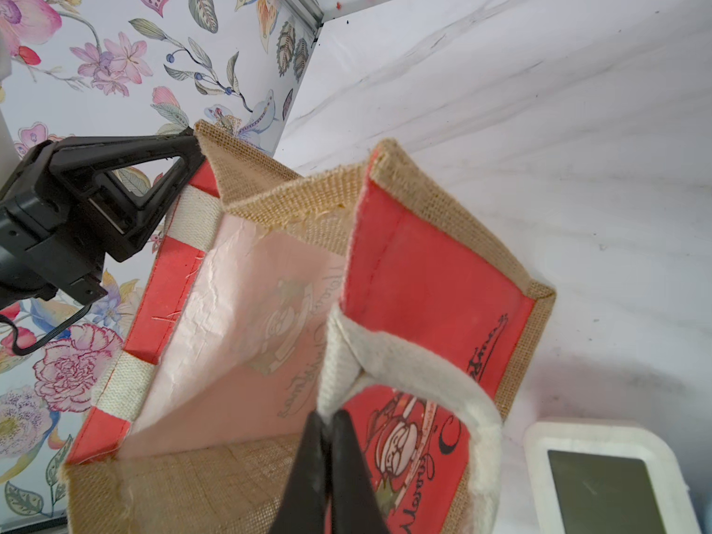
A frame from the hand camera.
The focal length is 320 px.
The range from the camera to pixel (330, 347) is 0.088 m.
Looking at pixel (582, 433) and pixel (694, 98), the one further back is pixel (694, 98).
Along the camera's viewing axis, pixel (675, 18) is 0.257 m out.
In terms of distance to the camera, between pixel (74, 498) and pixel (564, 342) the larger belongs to pixel (564, 342).
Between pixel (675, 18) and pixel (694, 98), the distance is 0.066 m.
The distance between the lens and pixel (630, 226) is 0.251 m.
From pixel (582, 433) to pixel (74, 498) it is 0.303 m.
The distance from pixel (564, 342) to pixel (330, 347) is 0.240 m.
